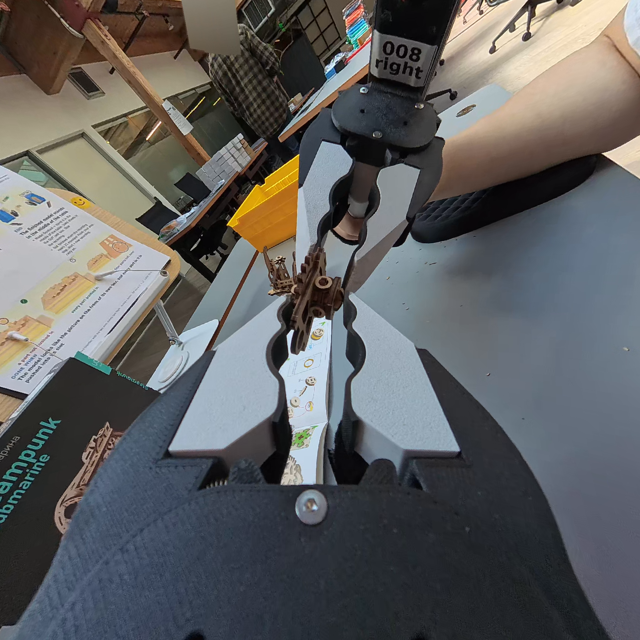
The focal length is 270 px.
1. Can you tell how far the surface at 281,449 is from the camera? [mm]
251
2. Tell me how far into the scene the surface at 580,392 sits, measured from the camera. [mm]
168
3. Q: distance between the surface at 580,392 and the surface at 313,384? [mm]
213
